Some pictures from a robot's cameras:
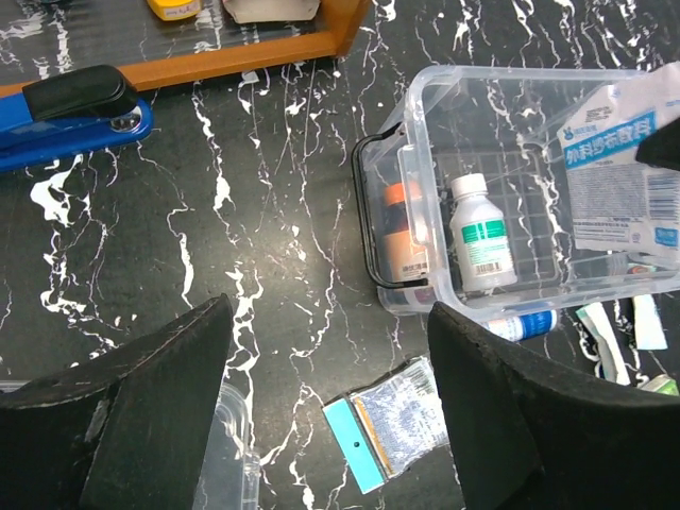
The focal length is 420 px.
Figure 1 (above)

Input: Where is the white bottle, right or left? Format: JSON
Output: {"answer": "right"}
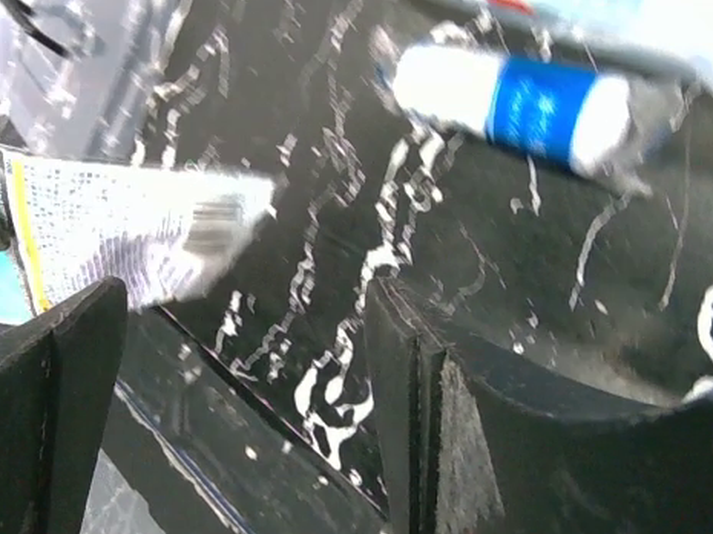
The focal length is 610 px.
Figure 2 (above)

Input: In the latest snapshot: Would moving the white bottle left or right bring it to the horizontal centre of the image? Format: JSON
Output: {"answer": "left"}
